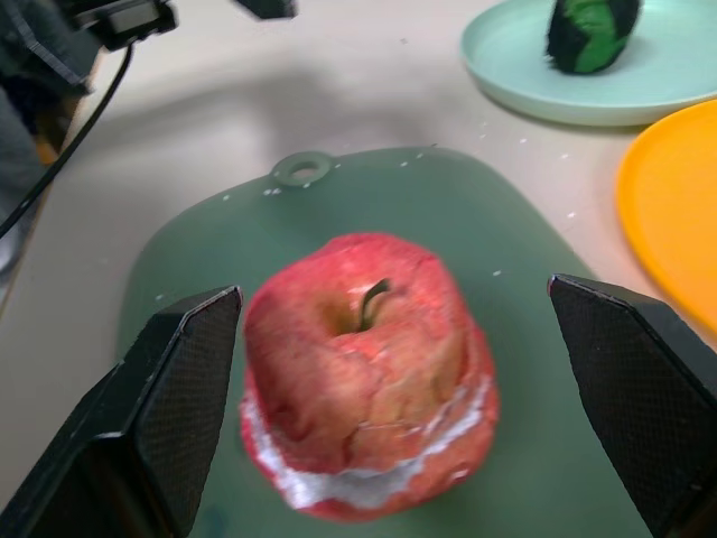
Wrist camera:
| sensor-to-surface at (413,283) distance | 12.1 cm. |
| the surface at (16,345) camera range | 21.4 cm. |
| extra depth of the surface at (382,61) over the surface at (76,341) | 15.5 cm. |
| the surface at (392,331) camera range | 11.1 cm. |
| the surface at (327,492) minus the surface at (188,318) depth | 3.0 cm. |
